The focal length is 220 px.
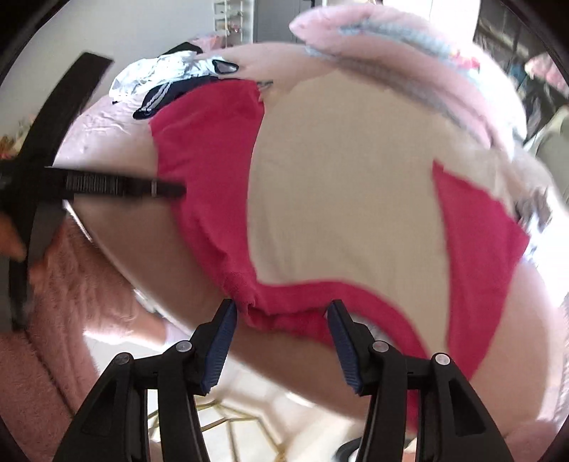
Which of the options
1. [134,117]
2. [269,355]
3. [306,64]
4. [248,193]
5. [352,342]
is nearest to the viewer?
[352,342]

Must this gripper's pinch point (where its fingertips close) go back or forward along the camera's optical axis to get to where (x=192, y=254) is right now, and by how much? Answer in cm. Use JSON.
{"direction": "forward", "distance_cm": 3.6}

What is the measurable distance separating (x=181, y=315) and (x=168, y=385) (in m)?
0.095

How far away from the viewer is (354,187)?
0.687 ft

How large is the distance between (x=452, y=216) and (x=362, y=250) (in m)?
0.147

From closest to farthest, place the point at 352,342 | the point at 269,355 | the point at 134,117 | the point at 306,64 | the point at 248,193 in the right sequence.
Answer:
the point at 352,342, the point at 269,355, the point at 248,193, the point at 134,117, the point at 306,64

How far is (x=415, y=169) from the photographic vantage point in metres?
0.240

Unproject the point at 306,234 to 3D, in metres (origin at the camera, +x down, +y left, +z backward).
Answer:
(-0.008, -0.019, -0.180)

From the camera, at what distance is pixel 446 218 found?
20.4 centimetres

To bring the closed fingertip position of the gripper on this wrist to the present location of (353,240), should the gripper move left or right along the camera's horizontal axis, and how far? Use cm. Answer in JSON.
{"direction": "right", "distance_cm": 5.9}

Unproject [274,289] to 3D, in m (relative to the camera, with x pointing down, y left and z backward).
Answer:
(0.031, 0.006, -0.147)

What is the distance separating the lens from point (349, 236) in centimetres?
18.2

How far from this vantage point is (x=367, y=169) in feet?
0.743

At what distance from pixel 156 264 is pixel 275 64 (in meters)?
0.606

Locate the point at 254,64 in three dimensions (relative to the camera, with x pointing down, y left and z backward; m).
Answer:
(-0.496, 0.079, -0.454)

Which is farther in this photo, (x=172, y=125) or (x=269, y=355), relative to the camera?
(x=172, y=125)

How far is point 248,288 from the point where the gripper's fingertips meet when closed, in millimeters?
27

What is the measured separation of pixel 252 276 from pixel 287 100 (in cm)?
30.1

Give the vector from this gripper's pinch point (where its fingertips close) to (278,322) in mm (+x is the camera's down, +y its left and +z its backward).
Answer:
(15, 4, -9)

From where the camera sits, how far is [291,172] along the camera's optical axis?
0.214 m

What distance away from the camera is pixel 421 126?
0.325 meters

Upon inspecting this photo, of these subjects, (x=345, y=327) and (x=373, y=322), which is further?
(x=373, y=322)

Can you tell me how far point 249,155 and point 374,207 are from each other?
0.142m

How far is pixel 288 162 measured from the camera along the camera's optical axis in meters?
0.222

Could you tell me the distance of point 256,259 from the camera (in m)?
0.167
